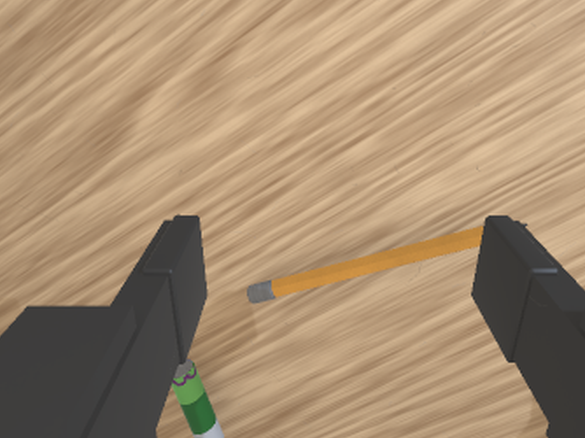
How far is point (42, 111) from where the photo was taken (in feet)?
0.67

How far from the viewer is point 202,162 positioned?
20.2 cm

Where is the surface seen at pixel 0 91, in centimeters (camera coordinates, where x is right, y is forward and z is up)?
(-13.5, 20.5, 6.1)

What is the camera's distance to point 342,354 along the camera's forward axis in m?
0.23

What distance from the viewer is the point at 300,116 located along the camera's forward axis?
18.6 centimetres

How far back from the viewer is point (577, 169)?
0.18m

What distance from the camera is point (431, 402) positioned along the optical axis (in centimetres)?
23.3

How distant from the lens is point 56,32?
7.46 inches

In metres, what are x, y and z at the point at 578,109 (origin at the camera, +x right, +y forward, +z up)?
(0.118, 0.167, 0.046)

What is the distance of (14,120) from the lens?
0.686 feet
